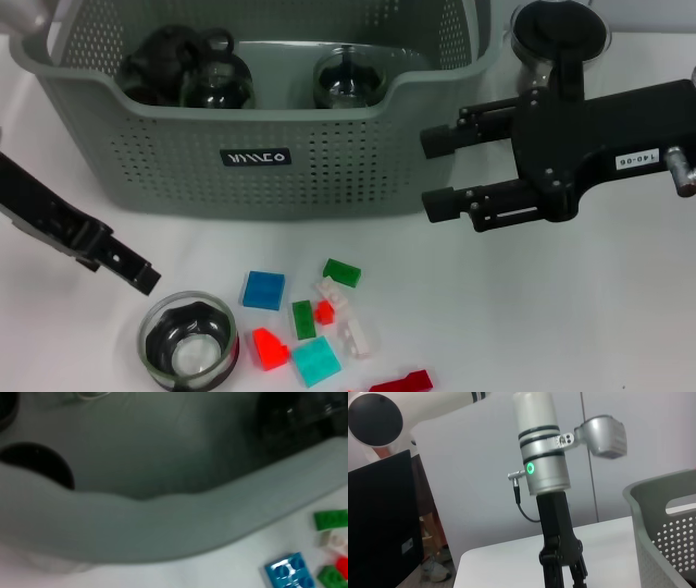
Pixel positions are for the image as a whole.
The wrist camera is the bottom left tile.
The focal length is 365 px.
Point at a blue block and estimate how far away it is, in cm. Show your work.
Pixel: (289, 578)
Edge pixels: (273, 586), (307, 569)
Apparent size = √((307 − 273)² + (586 − 569)²) = 38 px
Real size ≈ 3.1 cm
Distance from the camera = focal length × real size ÷ apparent size = 365 × 3.1 ÷ 38 = 29.8 cm
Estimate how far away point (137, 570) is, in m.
0.246
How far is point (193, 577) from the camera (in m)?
0.260
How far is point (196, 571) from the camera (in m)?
0.262
